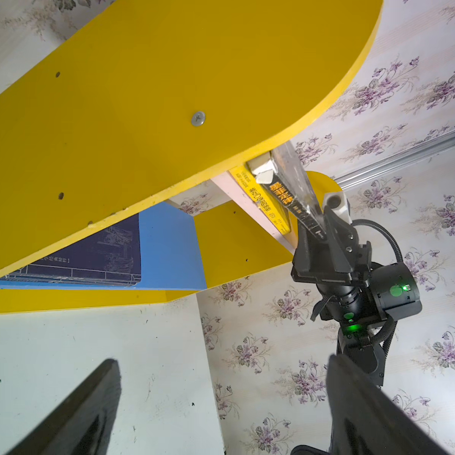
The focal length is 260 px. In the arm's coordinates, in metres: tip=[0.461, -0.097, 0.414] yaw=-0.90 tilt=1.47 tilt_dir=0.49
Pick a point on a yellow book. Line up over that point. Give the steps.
Yellow book: pixel (250, 185)
Where the gripper would land: left of the picture
Error right in the picture ≈ 0.013 m
Error up in the picture ≈ 0.131 m
Picture right, in the arm's axes = (cos(yaw), sin(yaw)) = (cos(-0.90), sin(-0.90)) = (0.622, -0.783)
Picture up, in the arm's axes = (-sin(yaw), cos(yaw)) = (0.783, 0.622)
Move = error right · picture right + error up · picture up = 0.013 · (0.622, -0.783) + 0.131 · (0.783, 0.622) = (0.111, 0.071) m
Target = tip + move = (0.461, -0.097) + (0.111, 0.071) = (0.572, -0.026) m
Distance to move = √(0.111² + 0.071²) = 0.132 m
Already lined up (within 0.02 m)? 0.132 ≥ 0.02, so no
